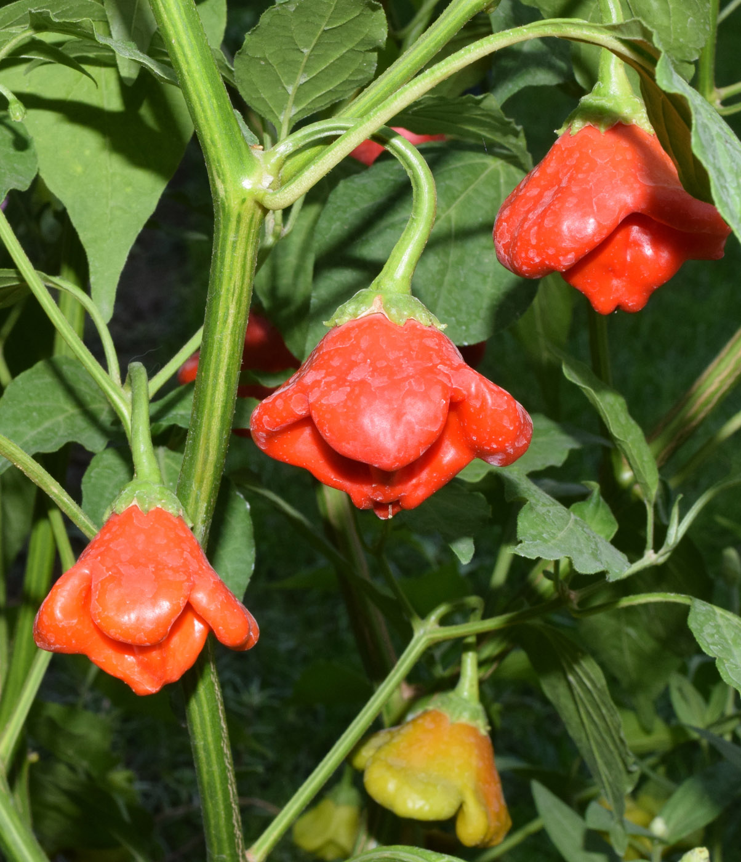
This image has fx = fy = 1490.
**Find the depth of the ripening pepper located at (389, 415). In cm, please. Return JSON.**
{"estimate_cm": 24.2}

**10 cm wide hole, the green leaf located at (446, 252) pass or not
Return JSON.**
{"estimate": true}

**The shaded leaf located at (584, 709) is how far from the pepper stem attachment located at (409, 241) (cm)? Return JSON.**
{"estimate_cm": 15.0}

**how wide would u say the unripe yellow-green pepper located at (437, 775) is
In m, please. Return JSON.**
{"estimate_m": 0.040}

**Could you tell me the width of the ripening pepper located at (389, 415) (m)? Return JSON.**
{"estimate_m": 0.046}

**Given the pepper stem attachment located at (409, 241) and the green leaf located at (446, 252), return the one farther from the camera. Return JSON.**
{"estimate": "green leaf"}

